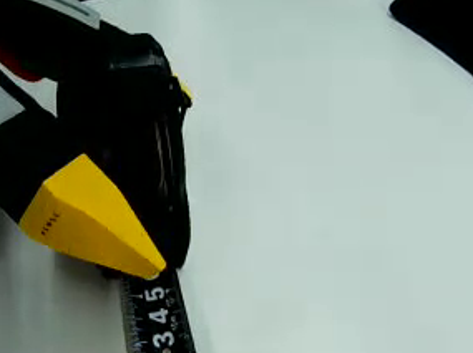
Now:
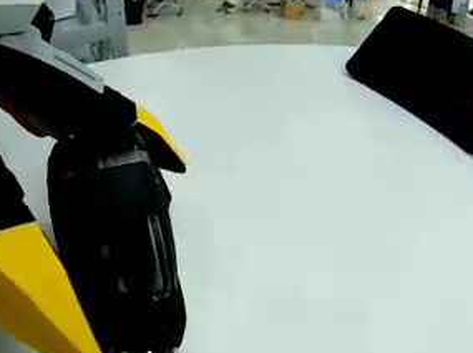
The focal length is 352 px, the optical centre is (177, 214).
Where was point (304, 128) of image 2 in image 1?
[340, 62]
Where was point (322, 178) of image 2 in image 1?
[354, 112]
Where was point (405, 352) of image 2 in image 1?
[424, 308]
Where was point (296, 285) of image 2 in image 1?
[313, 218]
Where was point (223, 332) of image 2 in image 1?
[227, 260]
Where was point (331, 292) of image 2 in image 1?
[350, 230]
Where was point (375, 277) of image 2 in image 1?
[401, 221]
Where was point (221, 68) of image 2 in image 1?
[259, 0]
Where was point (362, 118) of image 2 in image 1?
[403, 60]
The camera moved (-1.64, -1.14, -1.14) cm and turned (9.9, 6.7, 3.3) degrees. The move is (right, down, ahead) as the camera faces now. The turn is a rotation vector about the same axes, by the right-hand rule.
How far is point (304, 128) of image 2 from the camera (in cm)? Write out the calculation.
Match in image 1: (340, 62)
Lens distortion: too large to triangulate
Depth by eye: about 32.0 cm
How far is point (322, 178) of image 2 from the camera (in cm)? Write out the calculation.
Match in image 1: (354, 112)
Lens distortion: too large to triangulate
Depth by eye: about 26.1 cm
